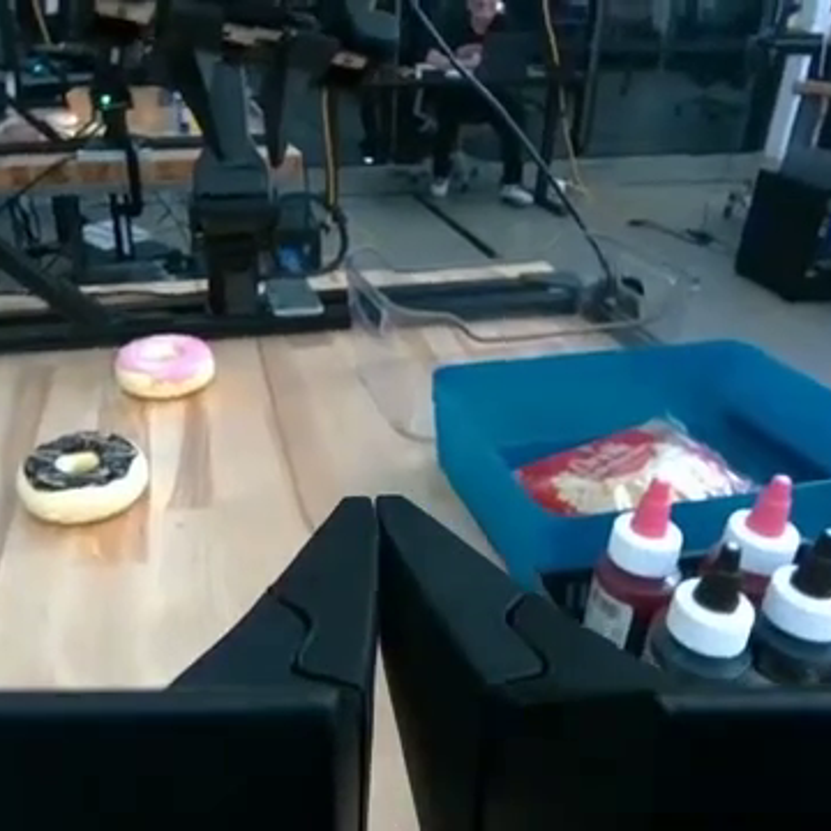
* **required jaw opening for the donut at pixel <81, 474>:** 8 cm
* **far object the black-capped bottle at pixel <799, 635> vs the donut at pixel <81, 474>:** the donut
